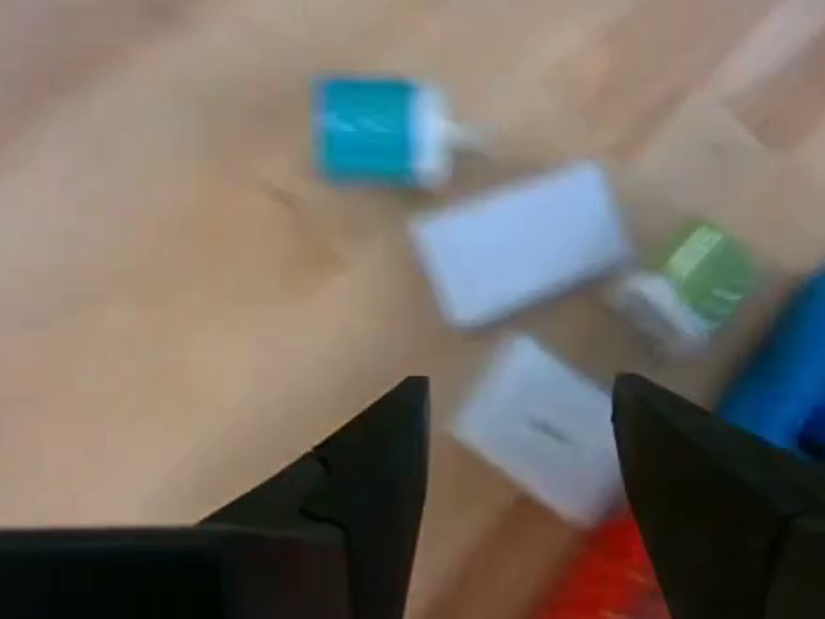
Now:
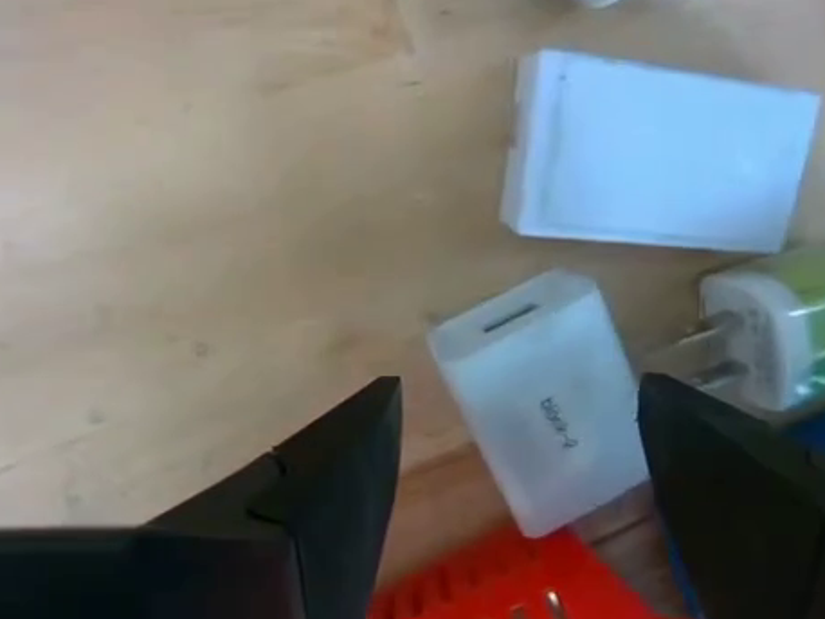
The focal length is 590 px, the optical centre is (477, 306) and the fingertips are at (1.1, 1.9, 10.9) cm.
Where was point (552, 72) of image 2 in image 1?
[430, 235]
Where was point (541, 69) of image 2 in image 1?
[425, 238]
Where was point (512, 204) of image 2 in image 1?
[451, 313]
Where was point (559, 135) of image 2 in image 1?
[458, 265]
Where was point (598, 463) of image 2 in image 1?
[595, 454]
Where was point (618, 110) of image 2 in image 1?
[481, 234]
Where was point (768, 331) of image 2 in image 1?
[652, 308]
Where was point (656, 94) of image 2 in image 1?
[497, 214]
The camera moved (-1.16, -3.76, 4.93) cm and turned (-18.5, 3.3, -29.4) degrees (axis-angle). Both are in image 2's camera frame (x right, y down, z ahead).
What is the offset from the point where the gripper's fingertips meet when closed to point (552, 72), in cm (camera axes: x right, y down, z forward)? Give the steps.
Same point in image 1: (430, 235)
Lens distortion: small
Corrected for the turn = (430, 235) rotated by (18.5, -3.3, 29.4) degrees = (487, 9)
Disparity in x = 487 - 552 = -65 px
Pixels from centre = 487 - 477 = 10 px
Depth = (focal length × move right - pixels from centre × move ahead) / disparity = (590 × (-1.16) - 10 × 4.93) / (-65) = (-684.4 - 49.3) / (-65) = -733.7 / (-65) = 11.3 cm
Right of the camera = (x - centre x) × depth / focal length = (552 - 477) × 11.3 / 590 = 1.4 cm
Down from the camera = (y - centre y) × depth / focal length = (72 - 306) × 11.3 / 590 = -4.5 cm
From the fingertips = (right, down, depth) - fingertips = (1.4, -4.5, 11.3) - (1.1, 1.9, 10.9) = (0.3, -6.4, 0.4) cm
Is that point where the fingertips would close? no
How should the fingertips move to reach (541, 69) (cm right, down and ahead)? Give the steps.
Same point in image 1: (425, 238)
Lens distortion: small
Corrected for the turn = (425, 238) rotated by (18.5, -3.3, 29.4) degrees = (481, 9)
Disparity in x = 481 - 541 = -60 px
Pixels from centre = 481 - 477 = 4 px
Depth = (focal length × move right - pixels from centre × move ahead) / disparity = (590 × (-1.16) - 4 × 4.93) / (-60) = (-684.4 - 19.72) / (-60) = -704.12 / (-60) = 11.7 cm
Right of the camera = (x - centre x) × depth / focal length = (541 - 477) × 11.7 / 590 = 1.3 cm
Down from the camera = (y - centre y) × depth / focal length = (69 - 306) × 11.7 / 590 = -4.7 cm
From the fingertips = (right, down, depth) - fingertips = (1.3, -4.7, 11.7) - (1.1, 1.9, 10.9) = (0.2, -6.6, 0.8) cm
Is that point where the fingertips would close? no
